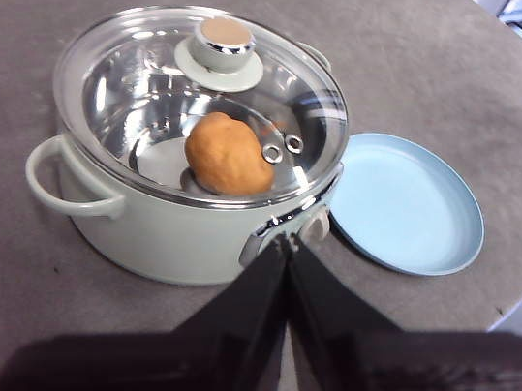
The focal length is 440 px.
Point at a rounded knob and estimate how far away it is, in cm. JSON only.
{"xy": [222, 46], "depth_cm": 32.2}
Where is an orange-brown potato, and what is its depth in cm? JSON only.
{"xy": [228, 164], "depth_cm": 38.0}
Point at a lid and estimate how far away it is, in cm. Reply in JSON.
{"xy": [150, 69], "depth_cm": 43.0}
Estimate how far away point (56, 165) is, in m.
0.445
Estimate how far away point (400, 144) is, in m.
0.576
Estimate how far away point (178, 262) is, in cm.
34.1
